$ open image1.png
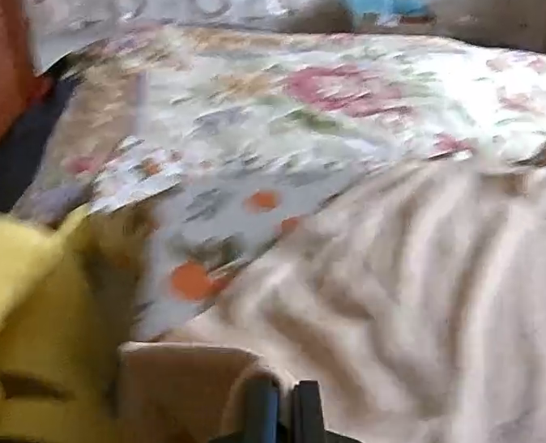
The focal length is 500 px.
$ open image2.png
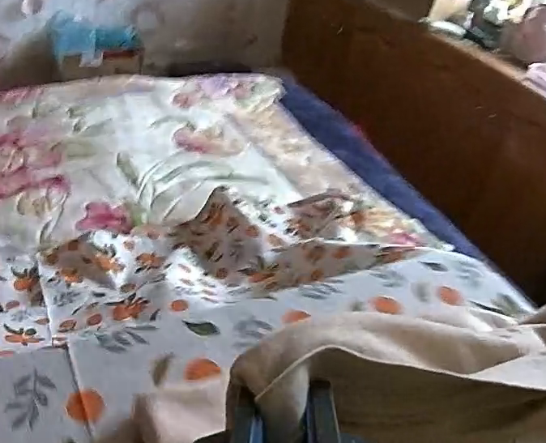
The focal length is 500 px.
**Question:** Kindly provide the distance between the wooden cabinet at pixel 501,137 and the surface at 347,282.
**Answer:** Roughly 124.2 cm

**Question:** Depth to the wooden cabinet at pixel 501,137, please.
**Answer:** Roughly 138.0 cm

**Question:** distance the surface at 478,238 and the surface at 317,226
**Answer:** Roughly 86.1 cm

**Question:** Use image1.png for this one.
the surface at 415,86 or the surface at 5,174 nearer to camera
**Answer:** The surface at 5,174

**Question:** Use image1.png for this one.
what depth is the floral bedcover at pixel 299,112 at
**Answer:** Roughly 93.7 cm

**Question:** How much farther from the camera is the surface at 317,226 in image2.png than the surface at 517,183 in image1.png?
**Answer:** 52.0 cm

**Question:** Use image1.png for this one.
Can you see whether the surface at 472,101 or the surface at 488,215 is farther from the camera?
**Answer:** The surface at 472,101

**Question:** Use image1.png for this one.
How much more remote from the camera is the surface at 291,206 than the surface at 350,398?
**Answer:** Roughly 10.3 cm

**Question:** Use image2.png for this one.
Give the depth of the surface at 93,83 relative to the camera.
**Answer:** Roughly 121.0 cm

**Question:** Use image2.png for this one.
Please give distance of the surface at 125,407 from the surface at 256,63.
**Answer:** Roughly 207.7 cm

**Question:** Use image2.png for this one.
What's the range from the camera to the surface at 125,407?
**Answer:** Roughly 23.4 cm

